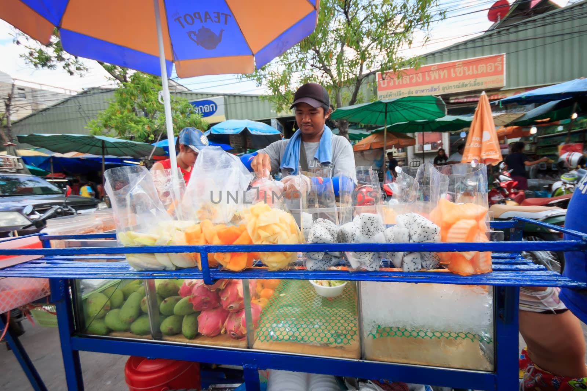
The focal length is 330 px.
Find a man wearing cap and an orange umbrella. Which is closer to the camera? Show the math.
Man wearing cap: at (307, 141), depth ≈ 194.4 cm
Orange umbrella: at (482, 136), depth ≈ 418.3 cm
Comparison: 194.4 < 418.3
Answer: man wearing cap
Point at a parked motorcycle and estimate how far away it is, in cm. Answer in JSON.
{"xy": [537, 230], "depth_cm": 275.4}
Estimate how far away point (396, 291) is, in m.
1.30
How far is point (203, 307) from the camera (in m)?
1.43
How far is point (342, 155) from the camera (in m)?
1.86
